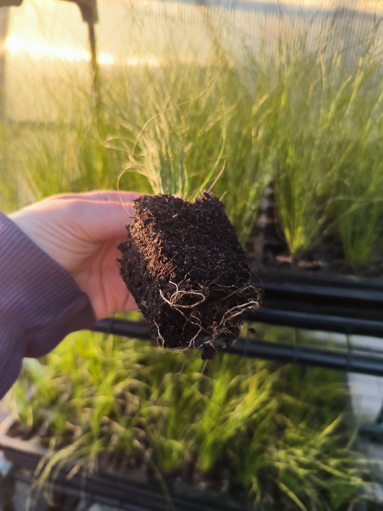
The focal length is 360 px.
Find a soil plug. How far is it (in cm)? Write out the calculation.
Position in the image: (188, 273)
Edge pixels: (158, 194), (217, 349)
Span in the image = sqrt((217 - 158)^2 + (349 - 194)^2) = 166 px
Actual span ≈ 7.5 cm
Depth = focal length * actual span / span in the image = 360 * 7.5 / 166 = 16.3 cm
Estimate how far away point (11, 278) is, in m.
0.218
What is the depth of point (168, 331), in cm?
16.0
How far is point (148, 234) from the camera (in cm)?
16.9
